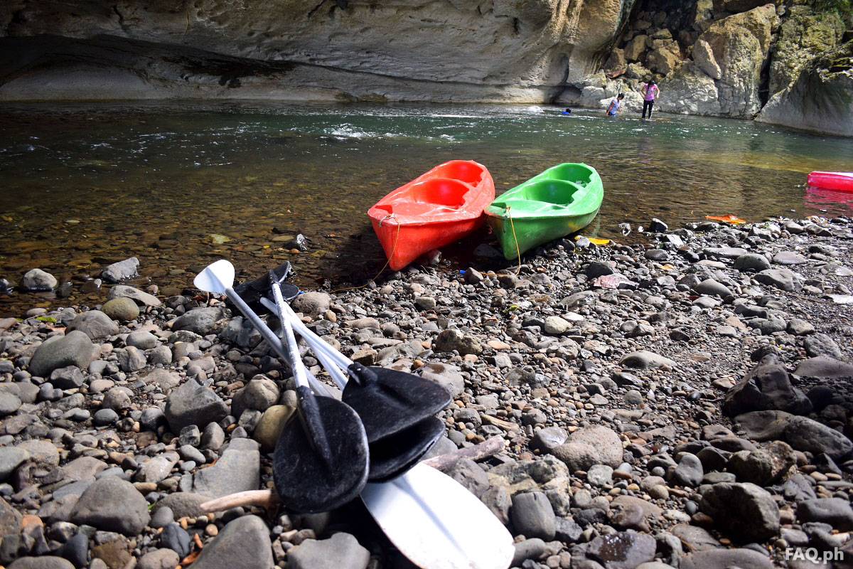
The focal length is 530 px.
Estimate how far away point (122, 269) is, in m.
3.658
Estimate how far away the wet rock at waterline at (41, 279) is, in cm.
346.1
